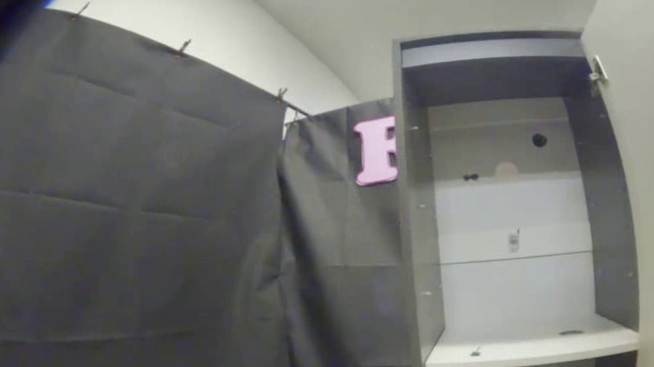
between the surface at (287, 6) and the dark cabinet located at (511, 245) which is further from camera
The surface at (287, 6)
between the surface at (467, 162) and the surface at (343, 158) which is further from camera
The surface at (343, 158)
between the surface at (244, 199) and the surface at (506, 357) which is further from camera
The surface at (244, 199)
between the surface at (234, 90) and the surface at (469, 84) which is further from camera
The surface at (234, 90)
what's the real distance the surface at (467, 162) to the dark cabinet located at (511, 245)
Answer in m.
0.236 metres
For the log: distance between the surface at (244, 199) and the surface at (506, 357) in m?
1.029 metres
